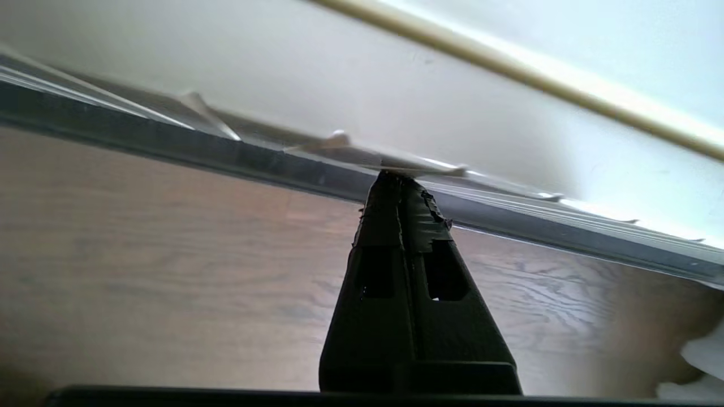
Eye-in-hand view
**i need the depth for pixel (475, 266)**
I'd say 56.4 cm.

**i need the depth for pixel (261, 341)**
I'd say 48.8 cm.

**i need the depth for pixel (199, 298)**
I'd say 45.9 cm.

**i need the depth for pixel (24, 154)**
I'd say 38.6 cm.

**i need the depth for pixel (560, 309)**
I'd say 63.3 cm.

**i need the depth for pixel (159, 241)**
I'd say 43.6 cm.

